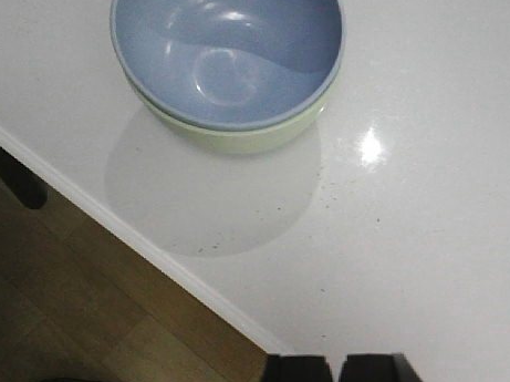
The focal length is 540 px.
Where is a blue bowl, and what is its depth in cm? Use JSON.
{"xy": [225, 63], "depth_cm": 37.2}
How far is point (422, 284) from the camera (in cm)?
34.4
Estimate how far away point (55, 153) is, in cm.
36.2
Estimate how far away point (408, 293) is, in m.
0.341
